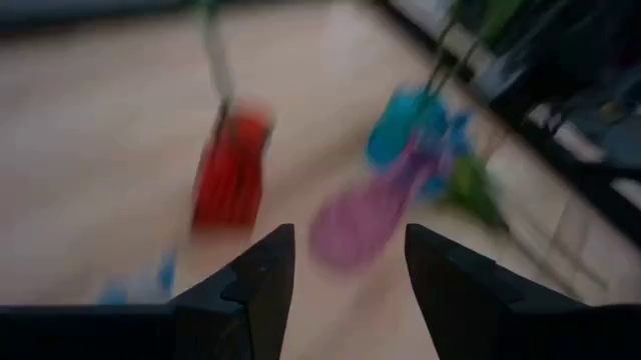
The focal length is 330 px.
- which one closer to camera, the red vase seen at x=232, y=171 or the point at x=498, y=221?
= red vase seen at x=232, y=171
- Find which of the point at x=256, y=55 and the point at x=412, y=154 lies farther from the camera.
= point at x=256, y=55
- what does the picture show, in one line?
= A black two-finger gripper in front of a light surface with some out-of-focus colorful objects on it.
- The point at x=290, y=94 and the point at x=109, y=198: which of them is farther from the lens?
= point at x=290, y=94
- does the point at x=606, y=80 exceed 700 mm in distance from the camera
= no
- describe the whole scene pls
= Several blurry, colorful objects sit on a pale tan surface, including a red one, a pinkish-purple one, a teal one and a green one. Thin green stem-like shapes rise out of the top of the frame, and there's dark clutter at the upper right. Two black gripper fingers reach in from the bottom.
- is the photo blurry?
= Yes, everything past the gripper is badly out of focus.
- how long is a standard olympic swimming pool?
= An Olympic pool is 50 meters long.
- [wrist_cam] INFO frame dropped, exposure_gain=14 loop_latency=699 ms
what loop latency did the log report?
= The log reported a loop latency of 699 ms.
